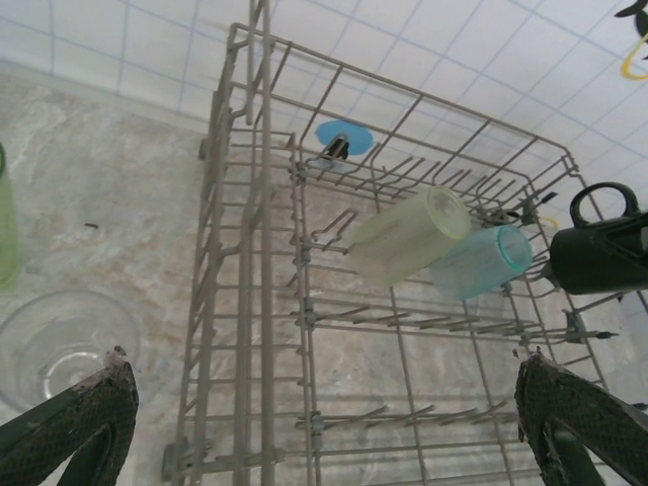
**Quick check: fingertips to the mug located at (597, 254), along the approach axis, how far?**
0.285 m

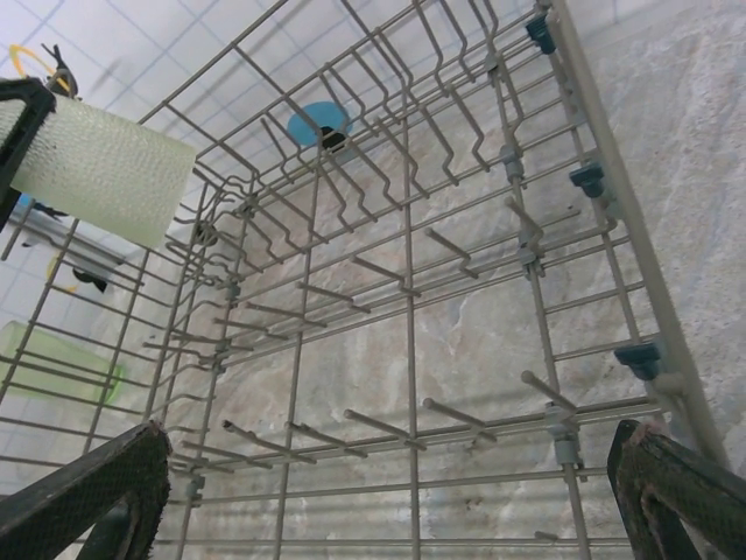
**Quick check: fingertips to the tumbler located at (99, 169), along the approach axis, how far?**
0.205 m

